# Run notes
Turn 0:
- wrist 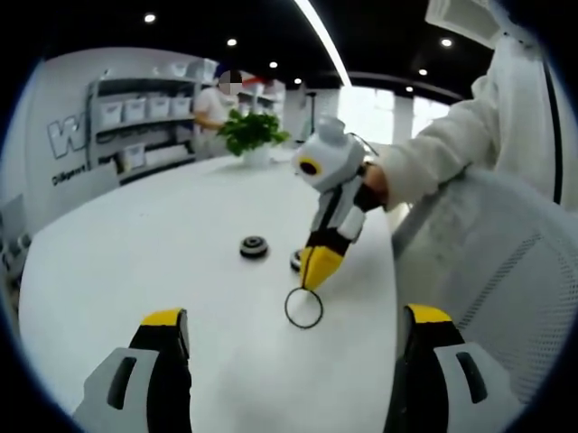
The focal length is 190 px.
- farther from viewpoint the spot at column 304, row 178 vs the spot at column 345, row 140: the spot at column 304, row 178
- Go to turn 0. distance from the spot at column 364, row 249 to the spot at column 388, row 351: 18.4 cm
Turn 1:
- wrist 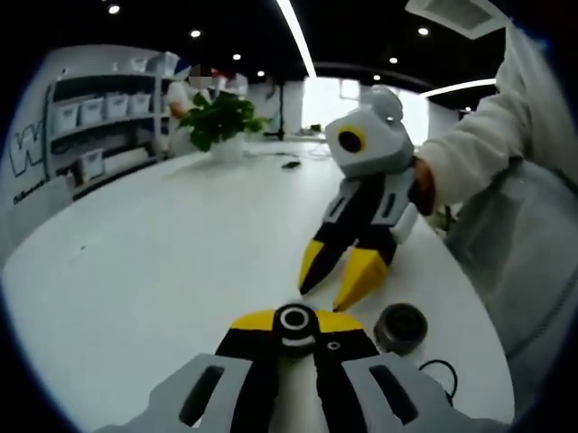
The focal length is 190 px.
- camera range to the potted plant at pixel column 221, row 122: 61.0 cm
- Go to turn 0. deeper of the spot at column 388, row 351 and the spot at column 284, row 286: the spot at column 284, row 286
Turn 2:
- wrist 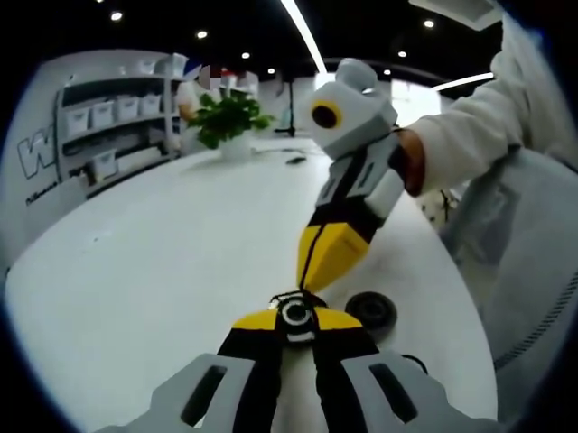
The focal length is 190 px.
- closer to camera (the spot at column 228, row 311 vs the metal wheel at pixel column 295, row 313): the metal wheel at pixel column 295, row 313
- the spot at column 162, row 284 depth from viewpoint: 16.1 cm
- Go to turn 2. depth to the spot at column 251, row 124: 69.2 cm
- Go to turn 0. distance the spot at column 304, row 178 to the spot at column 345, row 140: 7.1 cm
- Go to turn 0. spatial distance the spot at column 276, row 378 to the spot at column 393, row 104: 585.2 cm
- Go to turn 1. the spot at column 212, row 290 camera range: 16.0 cm
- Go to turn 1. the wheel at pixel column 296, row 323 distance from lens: 11.5 cm
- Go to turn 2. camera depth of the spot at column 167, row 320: 12.5 cm
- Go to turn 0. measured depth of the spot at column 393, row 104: 403.7 cm
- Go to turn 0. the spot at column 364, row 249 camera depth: 30.3 cm
